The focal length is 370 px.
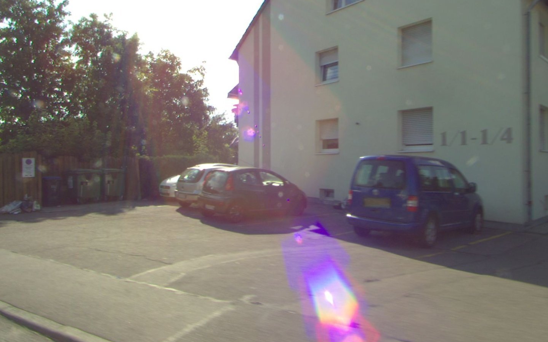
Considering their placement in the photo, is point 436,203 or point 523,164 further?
point 523,164

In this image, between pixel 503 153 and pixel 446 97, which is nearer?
pixel 503 153

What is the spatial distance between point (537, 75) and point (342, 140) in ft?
20.5

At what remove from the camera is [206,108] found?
32165mm

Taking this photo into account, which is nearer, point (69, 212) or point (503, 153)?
point (503, 153)

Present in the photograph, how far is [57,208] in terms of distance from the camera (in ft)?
43.2

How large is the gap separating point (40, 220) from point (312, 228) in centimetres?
734

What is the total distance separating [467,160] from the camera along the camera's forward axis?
35.7 ft

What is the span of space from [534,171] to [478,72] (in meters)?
3.08

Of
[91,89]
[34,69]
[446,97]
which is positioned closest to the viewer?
[446,97]

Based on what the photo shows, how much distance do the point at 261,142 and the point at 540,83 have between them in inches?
426

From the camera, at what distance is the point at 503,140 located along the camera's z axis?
10171 mm

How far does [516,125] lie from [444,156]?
2.05 metres

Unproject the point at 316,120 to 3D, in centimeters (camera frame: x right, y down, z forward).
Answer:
(170, -197, 1513)

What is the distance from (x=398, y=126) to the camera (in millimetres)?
12520

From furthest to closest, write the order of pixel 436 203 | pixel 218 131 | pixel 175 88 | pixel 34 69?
1. pixel 218 131
2. pixel 175 88
3. pixel 34 69
4. pixel 436 203

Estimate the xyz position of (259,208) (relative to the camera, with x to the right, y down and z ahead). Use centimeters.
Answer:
(-42, 103, 1069)

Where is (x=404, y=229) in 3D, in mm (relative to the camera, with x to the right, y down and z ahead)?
(2507, 1086, 7306)

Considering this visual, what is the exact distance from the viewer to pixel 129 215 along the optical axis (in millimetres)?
11503

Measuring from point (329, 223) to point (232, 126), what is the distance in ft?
70.9

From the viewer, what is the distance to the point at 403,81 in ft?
40.3

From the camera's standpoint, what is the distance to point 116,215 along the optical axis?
446 inches

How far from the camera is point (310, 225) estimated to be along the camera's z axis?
1044 centimetres
